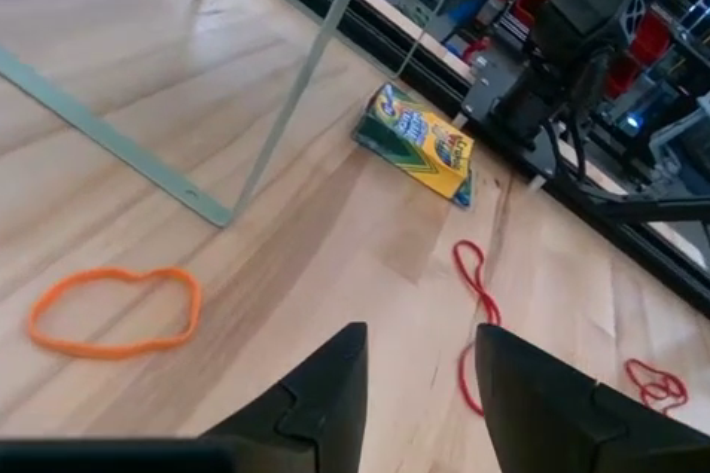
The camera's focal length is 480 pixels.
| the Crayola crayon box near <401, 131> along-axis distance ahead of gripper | 0.309 meters. |
